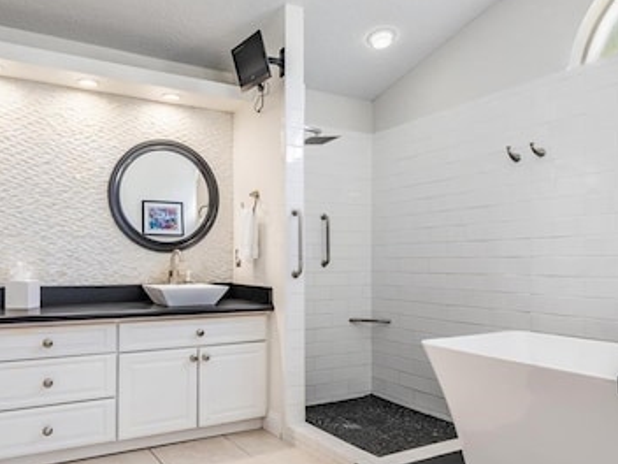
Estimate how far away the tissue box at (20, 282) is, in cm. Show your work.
Edge pixels: (22, 260), (22, 311)
Real size: about 28.8 cm
Size in the image = 311 - 260 = 51 px
Focal length: about 530 px
Depth = focal length * real size / size in the image = 530 * 28.8 / 51 = 299.3 cm
